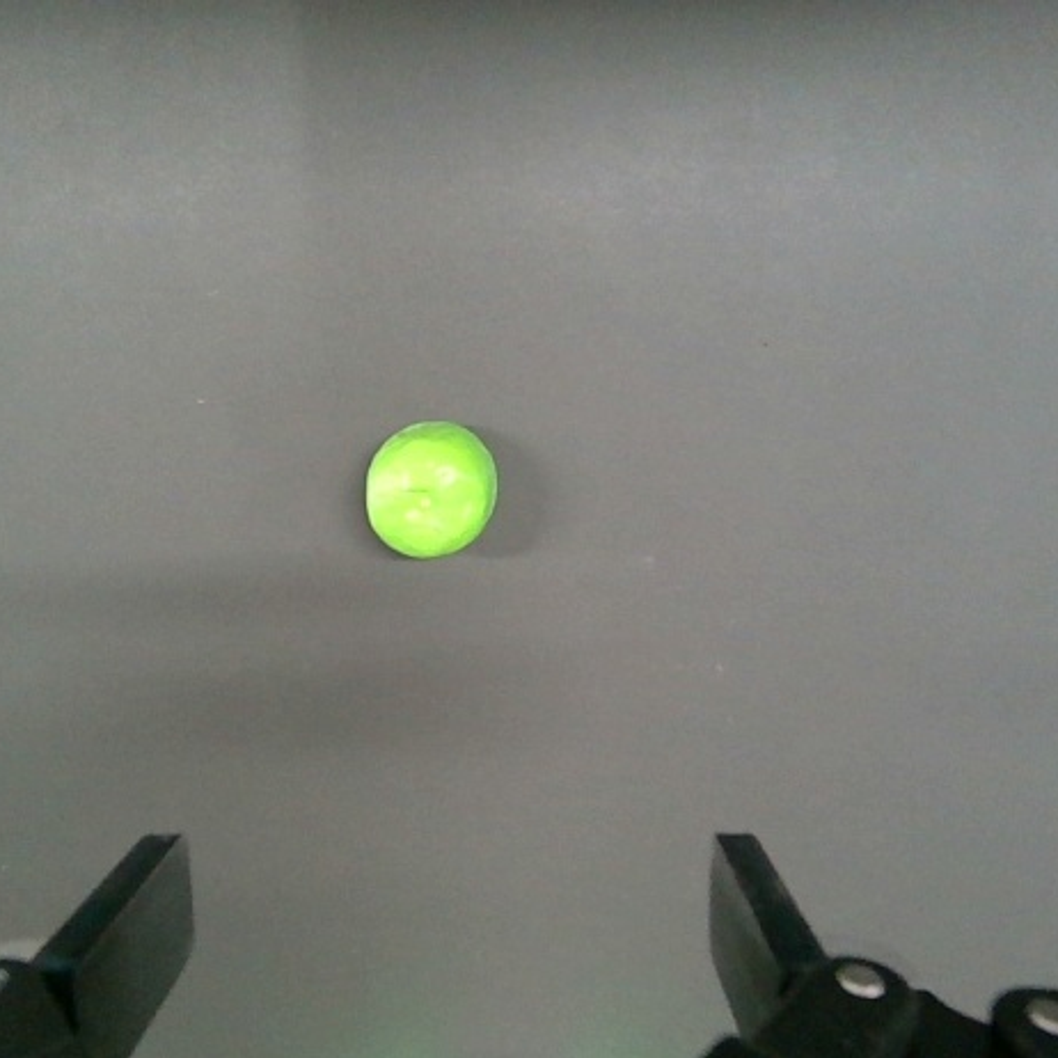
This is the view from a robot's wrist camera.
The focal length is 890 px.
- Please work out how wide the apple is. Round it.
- Around 3 inches across.
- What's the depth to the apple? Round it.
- That's 19 inches.
